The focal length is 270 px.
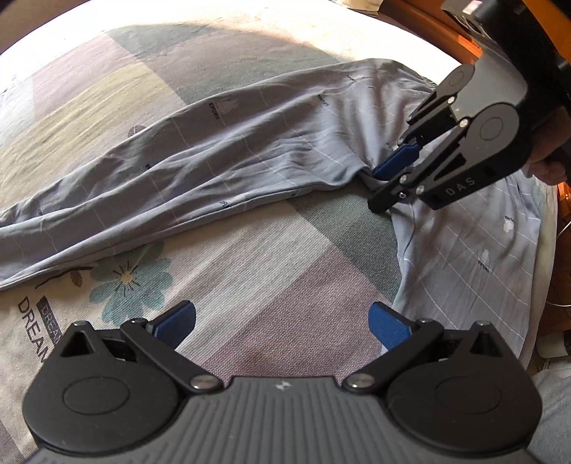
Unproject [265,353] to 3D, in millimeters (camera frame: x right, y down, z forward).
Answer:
(-12, 76, 168)

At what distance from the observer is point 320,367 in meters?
0.169

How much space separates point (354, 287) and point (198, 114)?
0.209 meters

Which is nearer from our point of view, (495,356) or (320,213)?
(495,356)

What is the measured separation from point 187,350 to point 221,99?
0.227m

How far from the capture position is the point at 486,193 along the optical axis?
0.271m

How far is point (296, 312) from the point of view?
18.3 centimetres

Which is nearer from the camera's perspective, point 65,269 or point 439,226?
point 65,269

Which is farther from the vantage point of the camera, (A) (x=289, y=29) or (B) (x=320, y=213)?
(A) (x=289, y=29)

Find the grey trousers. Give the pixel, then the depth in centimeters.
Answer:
(221, 171), 21.6 centimeters

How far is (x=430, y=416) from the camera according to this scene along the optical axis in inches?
1.57

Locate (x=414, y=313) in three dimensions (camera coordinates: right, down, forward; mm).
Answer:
(106, 58, 188)

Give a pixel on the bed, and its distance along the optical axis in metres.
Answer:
[250,286], 0.186 metres

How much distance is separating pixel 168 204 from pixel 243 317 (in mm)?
102

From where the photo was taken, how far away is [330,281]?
19.6cm

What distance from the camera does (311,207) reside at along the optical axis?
0.217m

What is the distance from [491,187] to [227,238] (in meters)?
0.345

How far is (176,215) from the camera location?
19.3 centimetres

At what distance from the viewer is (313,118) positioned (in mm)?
258
